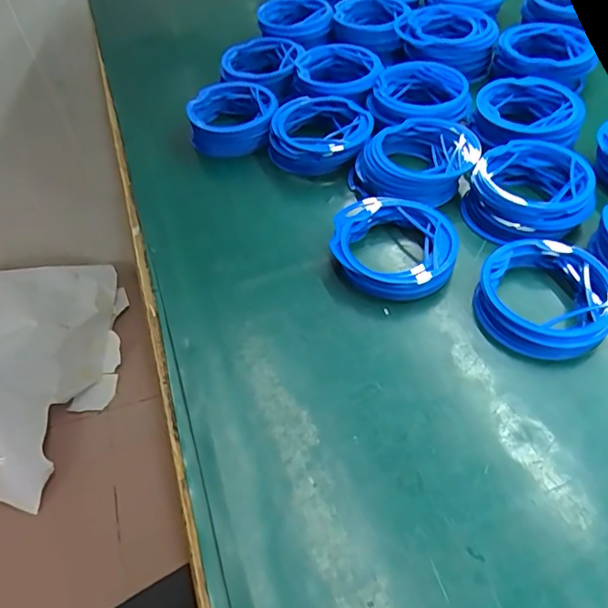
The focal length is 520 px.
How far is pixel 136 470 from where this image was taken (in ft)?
3.514

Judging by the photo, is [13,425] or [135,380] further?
[135,380]

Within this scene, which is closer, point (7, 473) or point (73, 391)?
point (7, 473)

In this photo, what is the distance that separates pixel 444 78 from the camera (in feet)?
1.886

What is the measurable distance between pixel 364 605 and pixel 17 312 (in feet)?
3.619

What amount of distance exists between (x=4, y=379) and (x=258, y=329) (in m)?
0.903

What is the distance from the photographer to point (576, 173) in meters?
0.455

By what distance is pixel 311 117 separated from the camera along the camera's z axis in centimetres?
54.8

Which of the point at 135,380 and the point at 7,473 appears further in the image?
the point at 135,380

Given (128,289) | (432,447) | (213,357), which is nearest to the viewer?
(432,447)

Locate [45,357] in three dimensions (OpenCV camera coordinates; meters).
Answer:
(-0.574, 0.118, 1.135)

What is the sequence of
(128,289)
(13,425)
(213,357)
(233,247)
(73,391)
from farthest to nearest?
1. (128,289)
2. (73,391)
3. (13,425)
4. (233,247)
5. (213,357)

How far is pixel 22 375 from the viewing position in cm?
108.2

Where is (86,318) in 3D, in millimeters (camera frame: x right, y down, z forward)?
(-538, 35, 1266)

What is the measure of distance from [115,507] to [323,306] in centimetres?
86.3

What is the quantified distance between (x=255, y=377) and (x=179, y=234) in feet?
0.587

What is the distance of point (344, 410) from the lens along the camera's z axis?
1.177ft

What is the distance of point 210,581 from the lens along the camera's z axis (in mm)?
293

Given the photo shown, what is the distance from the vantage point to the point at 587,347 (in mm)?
377

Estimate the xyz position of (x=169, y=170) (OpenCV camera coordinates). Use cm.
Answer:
(-14.0, -13.9, 53.3)

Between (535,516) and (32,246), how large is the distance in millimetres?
1399

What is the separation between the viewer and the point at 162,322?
413 millimetres

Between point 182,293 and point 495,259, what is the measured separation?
0.834ft
